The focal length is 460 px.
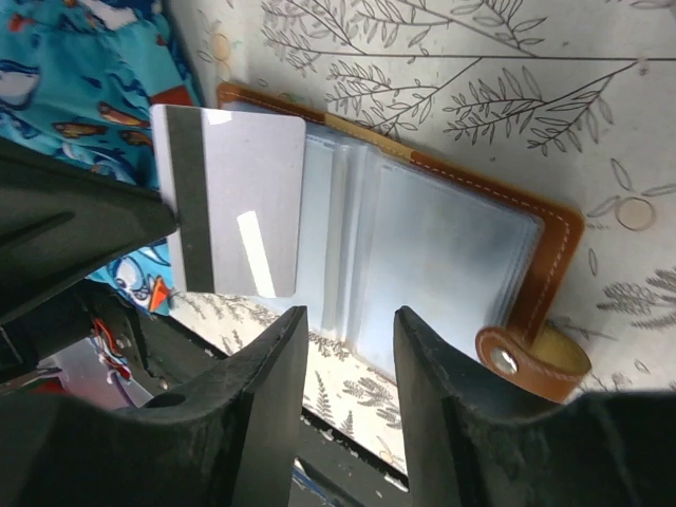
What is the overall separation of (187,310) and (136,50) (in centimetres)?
18.7

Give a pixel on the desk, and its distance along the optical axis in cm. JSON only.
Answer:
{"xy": [533, 95], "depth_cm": 12.5}

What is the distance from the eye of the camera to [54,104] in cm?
21.0

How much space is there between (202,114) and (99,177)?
47 millimetres

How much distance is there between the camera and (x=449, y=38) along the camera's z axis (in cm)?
13.4

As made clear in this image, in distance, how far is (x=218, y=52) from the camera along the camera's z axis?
20.3cm

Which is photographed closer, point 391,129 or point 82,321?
point 391,129

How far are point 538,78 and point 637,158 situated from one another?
0.110 feet

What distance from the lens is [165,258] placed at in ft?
0.83

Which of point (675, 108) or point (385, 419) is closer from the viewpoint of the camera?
point (675, 108)

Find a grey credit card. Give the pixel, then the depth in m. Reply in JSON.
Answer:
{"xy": [243, 211], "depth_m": 0.185}

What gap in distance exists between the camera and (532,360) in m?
0.13

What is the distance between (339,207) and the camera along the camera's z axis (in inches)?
6.96

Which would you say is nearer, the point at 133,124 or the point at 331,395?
the point at 133,124

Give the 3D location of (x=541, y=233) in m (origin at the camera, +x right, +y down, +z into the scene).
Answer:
(0.061, -0.006, 0.134)

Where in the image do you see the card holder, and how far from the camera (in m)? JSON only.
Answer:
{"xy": [459, 254], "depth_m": 0.150}

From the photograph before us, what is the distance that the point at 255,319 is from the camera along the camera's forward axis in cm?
27.5

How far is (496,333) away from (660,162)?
0.07 m

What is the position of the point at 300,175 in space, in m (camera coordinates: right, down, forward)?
(-0.014, -0.030, 0.177)

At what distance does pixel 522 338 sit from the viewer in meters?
0.14
